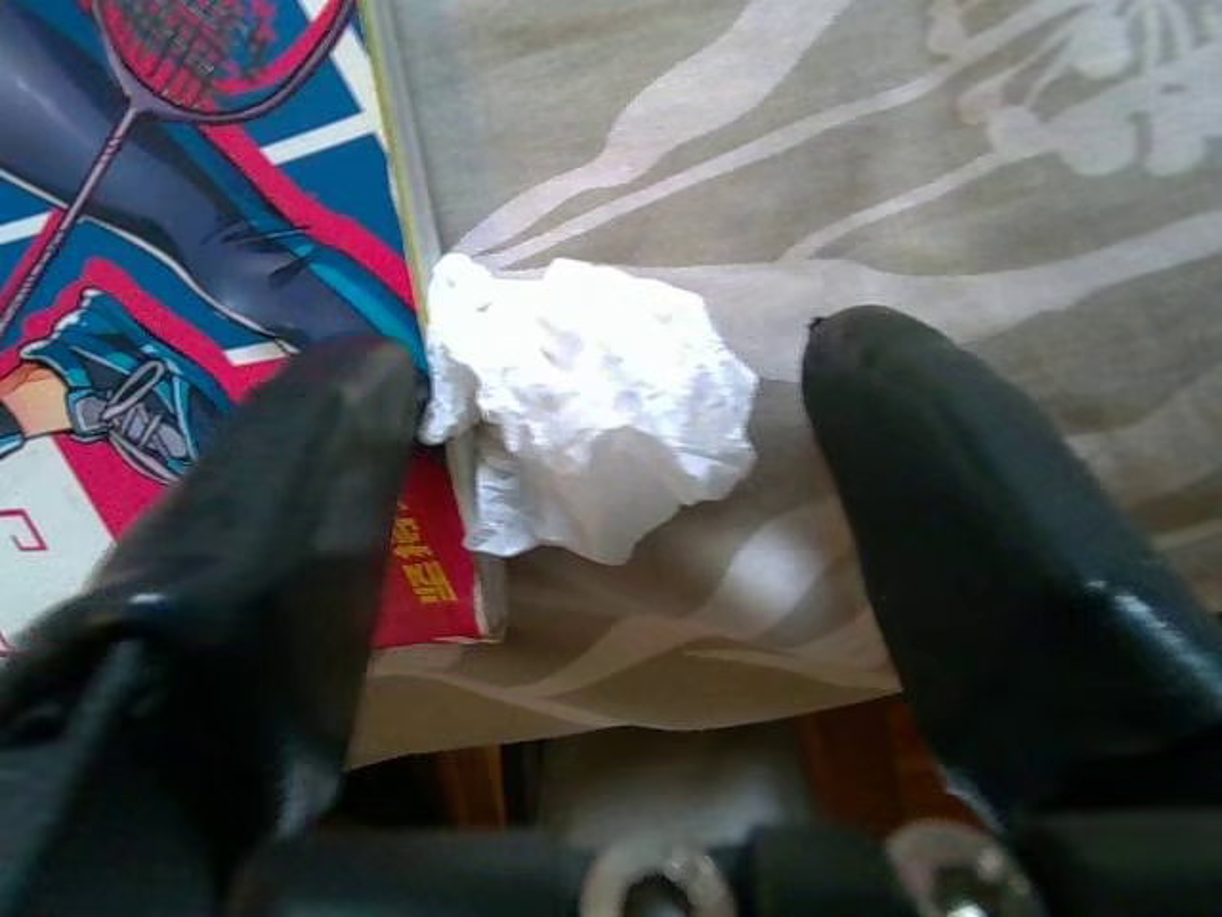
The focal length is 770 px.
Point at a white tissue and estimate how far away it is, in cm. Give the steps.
Position in the image: (596, 377)
Endpoints: (430, 403), (747, 419)
Size in pixels = sqrt((747 - 430)^2 + (419 - 403)^2) = 317 px
Physical size: about 4.1 cm
Depth = focal length * physical size / size in pixels = 770 * 4.1 / 317 = 10.0 cm
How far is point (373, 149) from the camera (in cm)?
10.3
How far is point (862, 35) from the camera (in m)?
0.098
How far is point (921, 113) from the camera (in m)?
0.099
